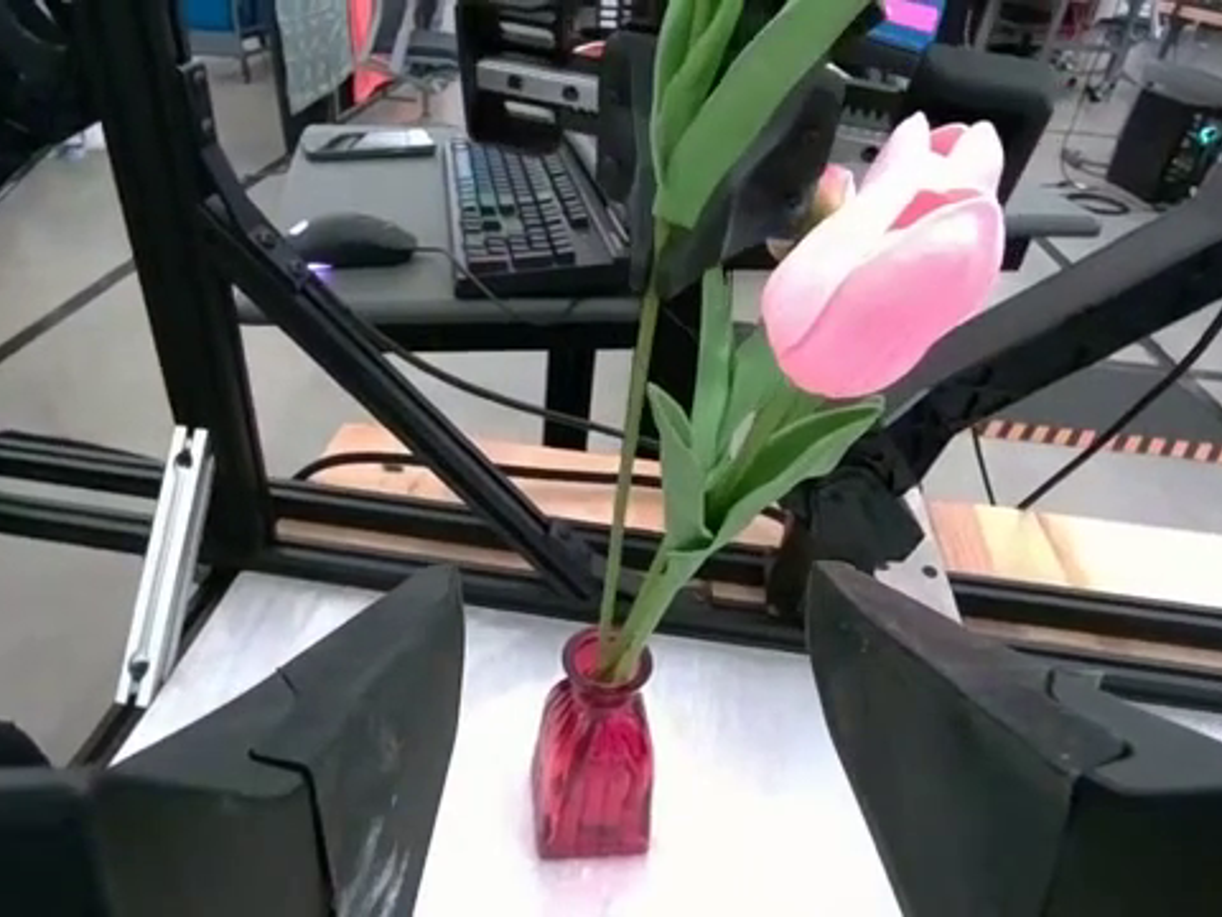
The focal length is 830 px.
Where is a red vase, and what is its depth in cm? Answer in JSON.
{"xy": [591, 755], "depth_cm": 35.3}
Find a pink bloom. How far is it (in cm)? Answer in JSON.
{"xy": [882, 281], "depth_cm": 14.9}
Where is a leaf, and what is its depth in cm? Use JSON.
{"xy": [683, 526], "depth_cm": 23.7}
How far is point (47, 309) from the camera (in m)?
2.545
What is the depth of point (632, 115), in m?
0.279
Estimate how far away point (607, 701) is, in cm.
34.2
